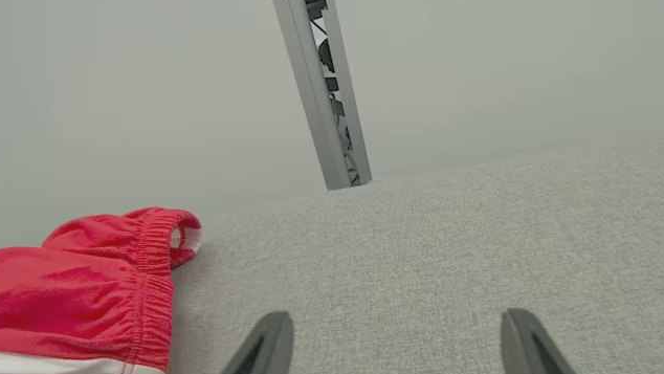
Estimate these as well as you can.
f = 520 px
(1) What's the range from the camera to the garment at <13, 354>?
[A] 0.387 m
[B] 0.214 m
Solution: [B] 0.214 m
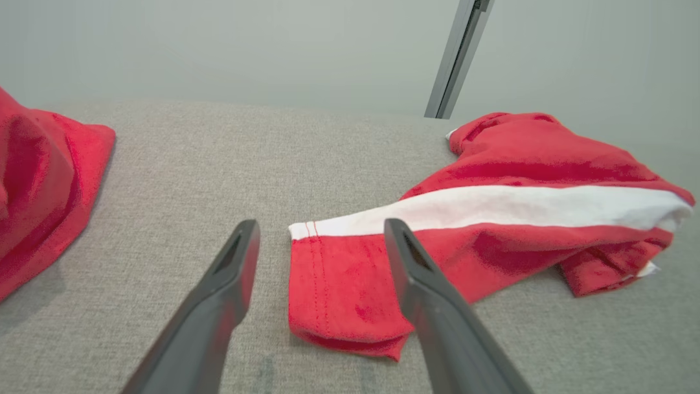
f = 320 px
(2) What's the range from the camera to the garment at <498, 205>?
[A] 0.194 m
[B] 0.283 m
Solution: [A] 0.194 m
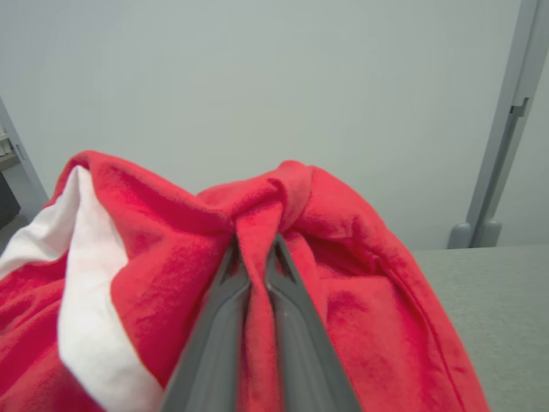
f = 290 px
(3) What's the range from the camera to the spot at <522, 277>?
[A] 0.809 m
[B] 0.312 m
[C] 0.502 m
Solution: [B] 0.312 m
